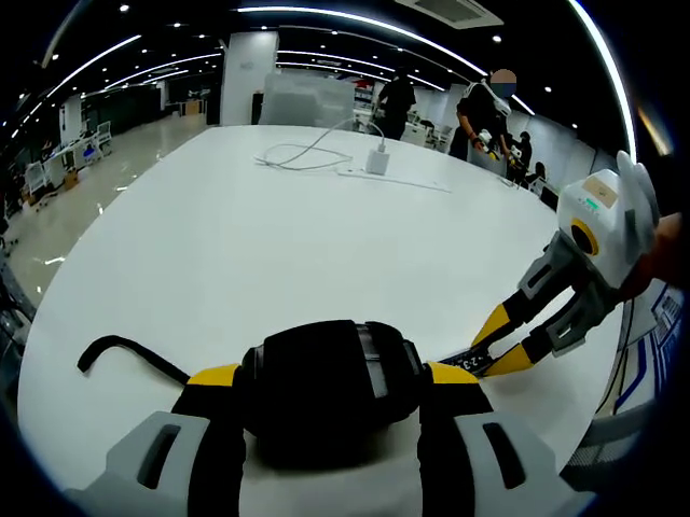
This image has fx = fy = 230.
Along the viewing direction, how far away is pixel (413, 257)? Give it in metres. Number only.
0.268

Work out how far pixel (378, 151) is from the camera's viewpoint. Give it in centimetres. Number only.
44.1

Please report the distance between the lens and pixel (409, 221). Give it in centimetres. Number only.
33.7

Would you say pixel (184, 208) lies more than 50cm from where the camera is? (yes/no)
No.

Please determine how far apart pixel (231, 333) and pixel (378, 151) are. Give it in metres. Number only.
0.443

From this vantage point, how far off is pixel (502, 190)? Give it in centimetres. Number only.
81.0

